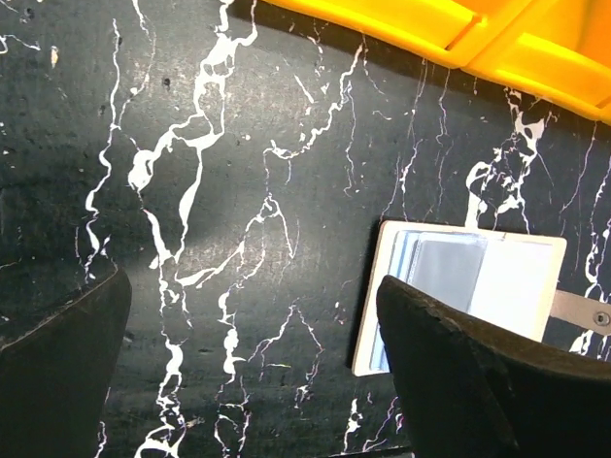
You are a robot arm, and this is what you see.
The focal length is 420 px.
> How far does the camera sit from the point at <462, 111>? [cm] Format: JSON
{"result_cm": 27.8}
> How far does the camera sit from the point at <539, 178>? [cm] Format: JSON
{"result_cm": 31.9}
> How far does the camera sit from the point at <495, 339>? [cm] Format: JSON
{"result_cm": 9.2}
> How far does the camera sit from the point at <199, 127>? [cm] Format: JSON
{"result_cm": 21.1}
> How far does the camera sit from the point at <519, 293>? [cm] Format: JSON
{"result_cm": 31.6}
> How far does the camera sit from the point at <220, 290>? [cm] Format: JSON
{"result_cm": 23.4}
